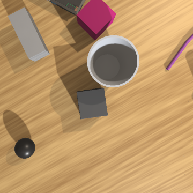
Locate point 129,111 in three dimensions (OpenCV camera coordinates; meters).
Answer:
(0.066, 0.029, 0.409)

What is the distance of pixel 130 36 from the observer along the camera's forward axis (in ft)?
1.316

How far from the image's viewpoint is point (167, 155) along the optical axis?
418mm

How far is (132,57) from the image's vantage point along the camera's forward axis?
0.327m

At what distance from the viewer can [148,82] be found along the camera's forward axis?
40.8cm

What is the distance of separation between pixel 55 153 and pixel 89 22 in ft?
0.861

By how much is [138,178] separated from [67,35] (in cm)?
32.3

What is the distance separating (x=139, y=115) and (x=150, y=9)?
20.7cm

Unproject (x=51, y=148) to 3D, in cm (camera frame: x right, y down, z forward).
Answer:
(-9.4, 10.8, 40.5)

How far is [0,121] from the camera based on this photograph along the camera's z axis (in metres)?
0.396

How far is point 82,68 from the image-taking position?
1.311 feet

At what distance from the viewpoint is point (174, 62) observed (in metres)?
0.409

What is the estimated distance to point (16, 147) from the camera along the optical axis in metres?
0.367

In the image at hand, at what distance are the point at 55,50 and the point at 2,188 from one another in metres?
0.308

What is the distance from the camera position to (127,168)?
41.6 cm

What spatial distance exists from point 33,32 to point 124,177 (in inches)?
13.06

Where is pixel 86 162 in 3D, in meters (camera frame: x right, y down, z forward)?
(-0.021, 0.136, 0.411)
